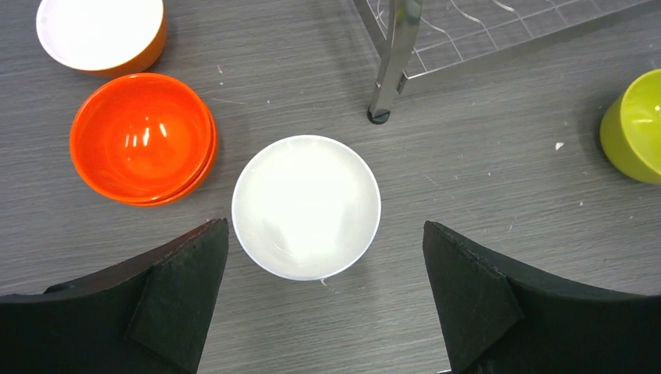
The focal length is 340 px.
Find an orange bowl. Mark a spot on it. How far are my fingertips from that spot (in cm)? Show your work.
Where the fingertips would meet: pixel (324, 229), depth ≈ 14.9 cm
Orange bowl: pixel (141, 139), depth ≈ 29.8 cm
Ahead = object depth − fingertip depth = 29.8 − 14.9 = 14.9 cm
Right of the fingertips ≈ -16.6 cm
Down from the fingertips ≈ -6.2 cm
Distance = √(ahead² + right² + down²) = √(14.9² + (-16.6)² + (-6.2)²) = 23.2 cm
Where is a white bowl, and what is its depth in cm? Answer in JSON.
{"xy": [306, 199], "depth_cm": 30.7}
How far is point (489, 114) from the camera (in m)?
0.355
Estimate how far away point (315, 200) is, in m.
0.308
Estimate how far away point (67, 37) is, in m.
0.320
